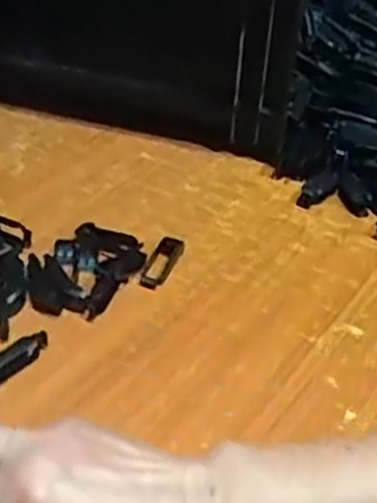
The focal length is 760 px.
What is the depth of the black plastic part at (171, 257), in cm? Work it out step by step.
Edges: (176, 238), (145, 287)
Actual span ≈ 4.3 cm
Span in the image = √((176 - 145)² + (287 - 238)²) = 58 px
Distance = focal length · actual span / span in the image = 760 · 4.3 / 58 = 56.3 cm
